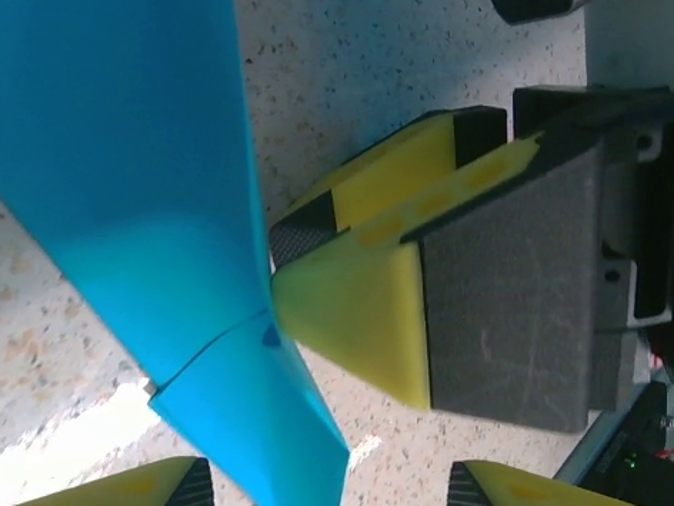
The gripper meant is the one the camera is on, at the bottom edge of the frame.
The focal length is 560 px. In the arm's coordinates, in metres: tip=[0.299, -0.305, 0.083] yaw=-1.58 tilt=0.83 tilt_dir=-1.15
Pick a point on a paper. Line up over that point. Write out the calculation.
Paper: pixel (76, 62)
Going straight down, the gripper lands at: (136, 381)
Gap right in the image ≈ -0.011 m
Gap up in the image ≈ 0.077 m
Image right, in the arm's axes = (cos(yaw), sin(yaw)) = (cos(-1.58), sin(-1.58)) = (-0.009, -1.000)
Image up, in the arm's axes = (-sin(yaw), cos(yaw)) = (1.000, -0.009)
Move = gap right × image right + gap up × image up = -0.011 × (-0.009, -1.000) + 0.077 × (1.000, -0.009) = (0.077, 0.010) m
New position = tip + move = (0.299, -0.305) + (0.077, 0.010) = (0.376, -0.295) m
Distance to move = √(0.077² + 0.010²) = 0.078 m
Lined up to begin with (within 0.02 m)? 0.078 ≥ 0.02, so no
